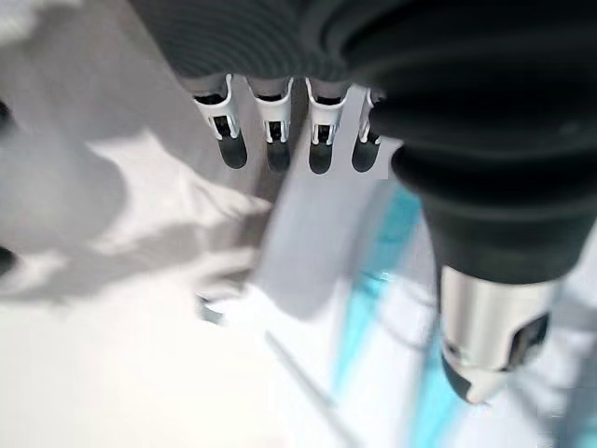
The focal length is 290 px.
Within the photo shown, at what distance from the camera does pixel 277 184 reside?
71.3 centimetres

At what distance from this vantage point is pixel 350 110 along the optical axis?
476 millimetres

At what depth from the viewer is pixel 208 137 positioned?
0.601 metres

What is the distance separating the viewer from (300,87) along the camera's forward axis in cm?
66.9
